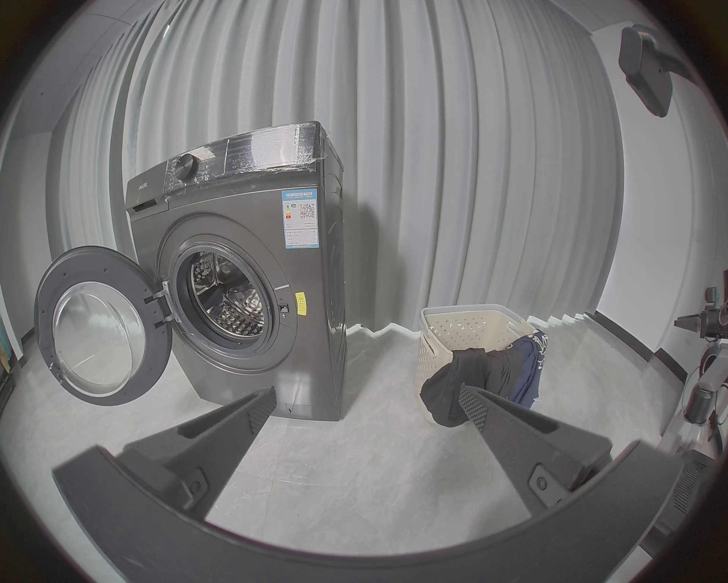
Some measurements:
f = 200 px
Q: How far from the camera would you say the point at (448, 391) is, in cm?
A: Depth: 45.1cm.
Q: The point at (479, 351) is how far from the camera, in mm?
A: Its depth is about 446mm.
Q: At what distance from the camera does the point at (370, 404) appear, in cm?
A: Roughly 69.4cm from the viewpoint.
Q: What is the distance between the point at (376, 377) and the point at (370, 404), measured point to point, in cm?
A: Around 14.7cm.
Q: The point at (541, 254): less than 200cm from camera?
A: yes
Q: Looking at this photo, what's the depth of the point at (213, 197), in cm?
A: About 31.9cm from the camera.
